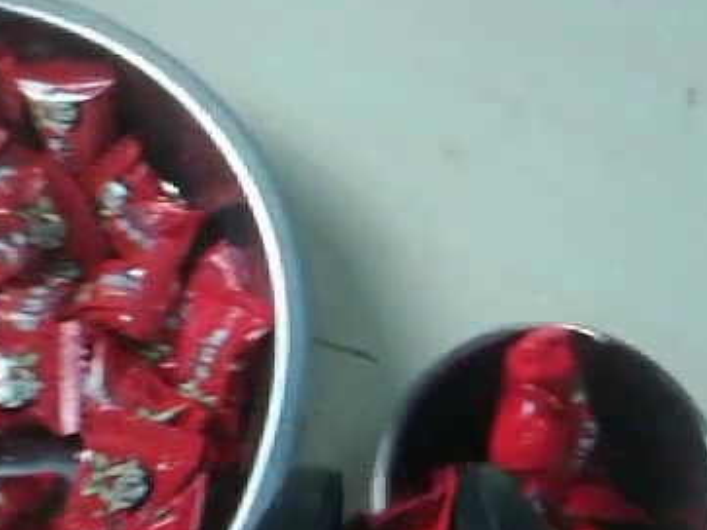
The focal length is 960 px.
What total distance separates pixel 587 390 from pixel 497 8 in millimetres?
168

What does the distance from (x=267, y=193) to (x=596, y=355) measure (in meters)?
0.098

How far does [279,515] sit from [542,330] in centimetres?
10.0

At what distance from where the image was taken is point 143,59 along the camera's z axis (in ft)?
0.883

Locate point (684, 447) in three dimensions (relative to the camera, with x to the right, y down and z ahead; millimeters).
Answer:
(64, 35, 183)

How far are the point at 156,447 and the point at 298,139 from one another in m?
0.112

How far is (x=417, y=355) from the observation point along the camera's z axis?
0.882 ft

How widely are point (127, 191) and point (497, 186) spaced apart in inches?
4.31

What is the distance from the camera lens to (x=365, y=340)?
0.890 ft

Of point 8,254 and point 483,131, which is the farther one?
point 483,131

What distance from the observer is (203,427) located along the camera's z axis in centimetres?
23.5

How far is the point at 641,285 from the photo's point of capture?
0.913 ft

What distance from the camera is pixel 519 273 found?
0.280 m

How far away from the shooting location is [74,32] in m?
0.274

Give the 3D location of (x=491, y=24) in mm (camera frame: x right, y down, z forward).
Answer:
(47, -81, 322)

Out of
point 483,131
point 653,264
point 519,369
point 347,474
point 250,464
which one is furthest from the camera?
point 483,131

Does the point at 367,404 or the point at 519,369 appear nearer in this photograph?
the point at 519,369

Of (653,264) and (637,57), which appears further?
(637,57)

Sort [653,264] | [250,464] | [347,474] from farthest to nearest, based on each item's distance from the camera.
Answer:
[653,264], [347,474], [250,464]

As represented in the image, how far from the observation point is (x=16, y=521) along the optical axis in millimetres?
230

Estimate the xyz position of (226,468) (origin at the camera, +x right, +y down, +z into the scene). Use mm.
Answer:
(-31, 49, 235)

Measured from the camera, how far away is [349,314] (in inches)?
10.82
